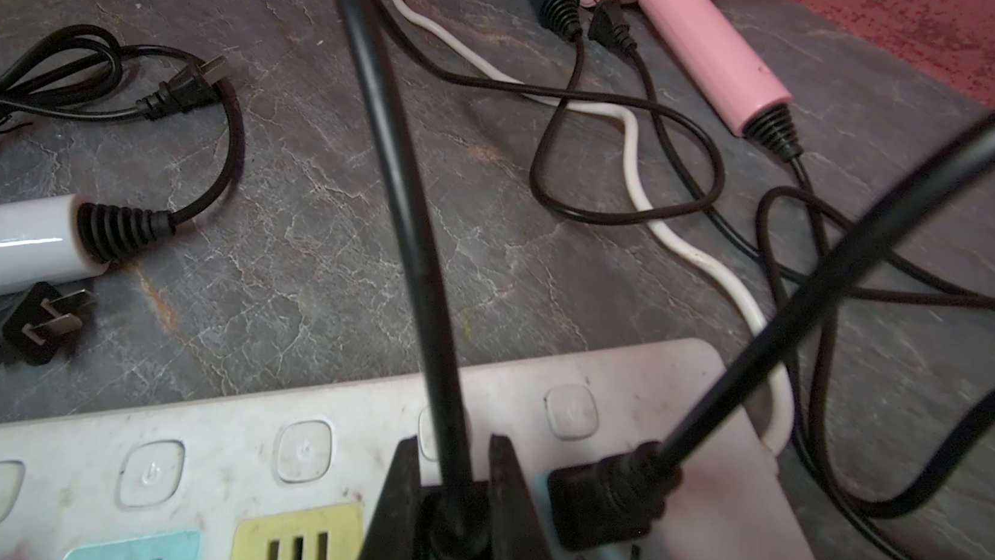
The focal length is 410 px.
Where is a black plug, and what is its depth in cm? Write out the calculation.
Pixel: (609, 29)
Opposite edges: (598, 4), (617, 53)
Span in the image = √((617 - 598)² + (53 - 4)²) = 53 px
Real span ≈ 3.6 cm
Depth = focal length · real span / span in the image = 410 · 3.6 / 53 = 27.8 cm
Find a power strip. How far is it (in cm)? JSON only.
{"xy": [6, 497], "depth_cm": 11.0}
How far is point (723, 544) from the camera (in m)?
0.115
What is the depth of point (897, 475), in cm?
15.6
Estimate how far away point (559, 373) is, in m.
0.139
